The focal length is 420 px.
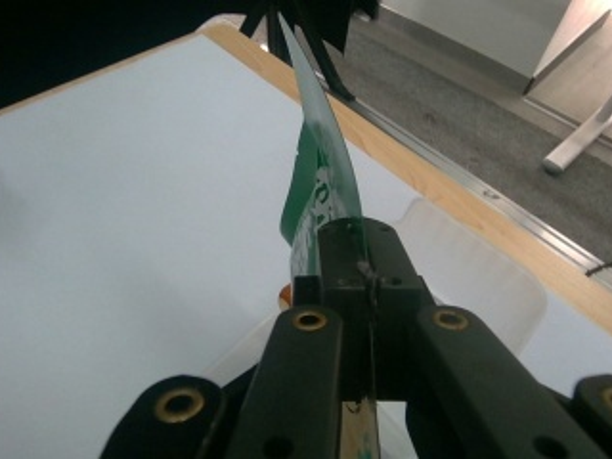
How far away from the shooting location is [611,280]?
1.098 metres

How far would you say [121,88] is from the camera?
53.5 cm

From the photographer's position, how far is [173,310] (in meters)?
0.368

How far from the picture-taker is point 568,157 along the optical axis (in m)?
1.295

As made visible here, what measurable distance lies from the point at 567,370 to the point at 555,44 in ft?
4.848

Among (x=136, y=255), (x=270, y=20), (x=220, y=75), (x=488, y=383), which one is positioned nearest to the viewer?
(x=488, y=383)

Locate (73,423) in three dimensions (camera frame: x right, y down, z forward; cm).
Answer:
(-17.5, 14.7, 31.6)

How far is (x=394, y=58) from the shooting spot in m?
1.642

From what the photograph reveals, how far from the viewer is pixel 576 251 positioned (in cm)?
113.9

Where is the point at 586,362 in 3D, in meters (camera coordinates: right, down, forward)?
(0.248, 0.118, 0.359)

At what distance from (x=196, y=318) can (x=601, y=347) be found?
1.196 feet

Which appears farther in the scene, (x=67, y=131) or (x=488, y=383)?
(x=67, y=131)

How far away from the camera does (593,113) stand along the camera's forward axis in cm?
146.3

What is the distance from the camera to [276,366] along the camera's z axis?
61 millimetres

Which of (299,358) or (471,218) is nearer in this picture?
(299,358)

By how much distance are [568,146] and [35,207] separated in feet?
4.811

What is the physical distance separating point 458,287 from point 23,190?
1.455 ft

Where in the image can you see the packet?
(324, 180)
